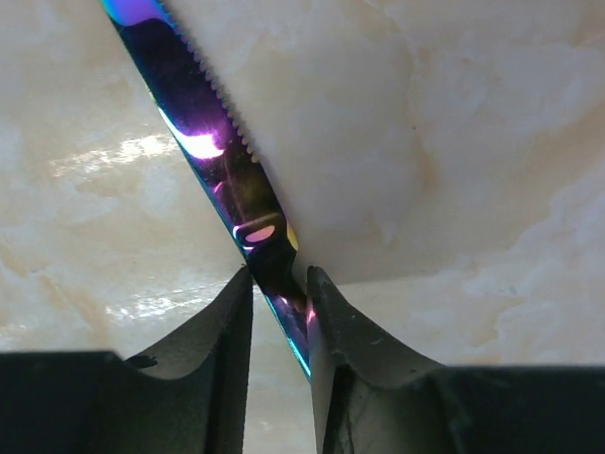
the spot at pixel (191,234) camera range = 14.5 cm
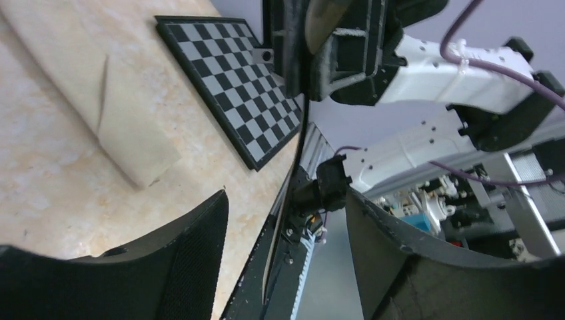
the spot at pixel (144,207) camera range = 35.7 cm
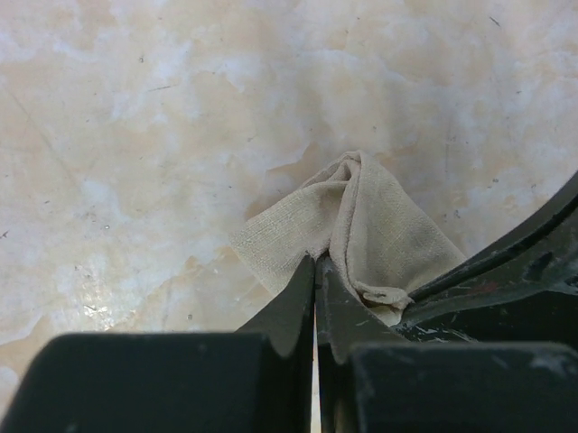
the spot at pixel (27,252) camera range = 18.6 cm
